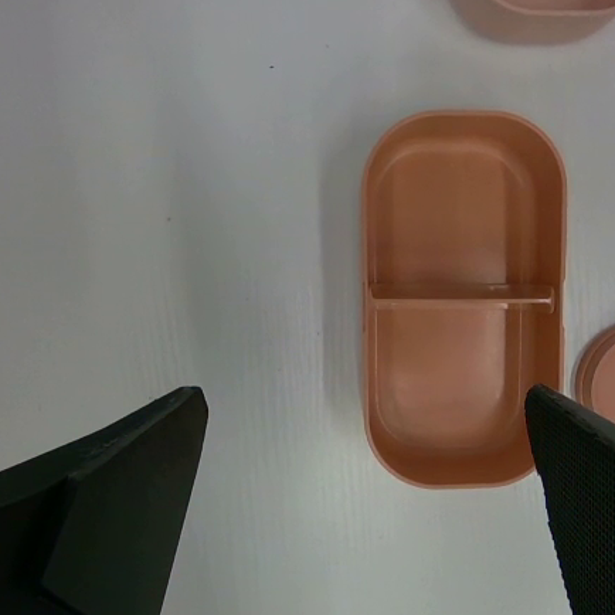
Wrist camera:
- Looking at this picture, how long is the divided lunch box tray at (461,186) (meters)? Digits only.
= 0.193
